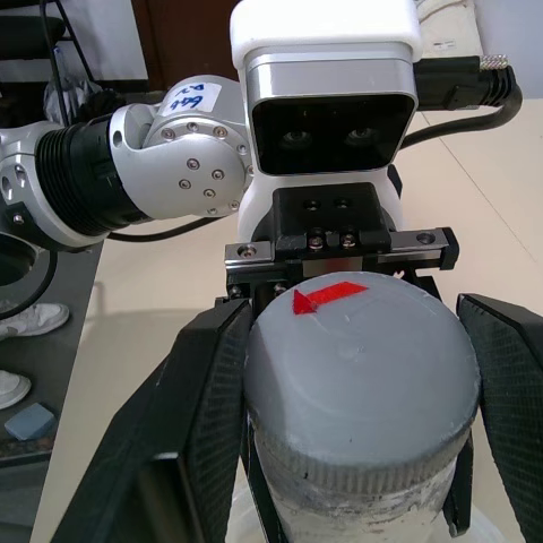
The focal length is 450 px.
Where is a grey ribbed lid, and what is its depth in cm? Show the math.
Location: (359, 373)
Opposite edges: (246, 382), (479, 382)
Size in the image = 479 − 246 = 233 px
Physical size ≈ 4.6 cm
Depth = focal length × physical size ÷ size in the image = 450 × 4.6 ÷ 233 = 8.9 cm
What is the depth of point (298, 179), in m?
0.150
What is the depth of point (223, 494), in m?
0.075
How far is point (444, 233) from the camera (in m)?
0.146
